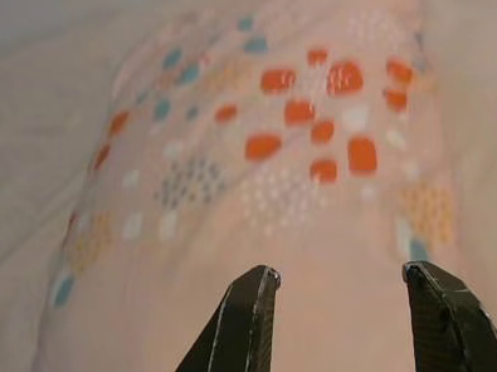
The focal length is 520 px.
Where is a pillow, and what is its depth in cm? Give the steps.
Position in the image: (272, 138)
Endpoints: (63, 245), (456, 245)
Size in pixels = 456 - 63 = 393 px
Real size: about 33.1 cm
Distance from the camera = focal length * real size / size in pixels = 520 * 33.1 / 393 = 43.8 cm
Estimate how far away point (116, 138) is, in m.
0.50
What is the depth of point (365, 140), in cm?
41.6
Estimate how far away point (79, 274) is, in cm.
40.7
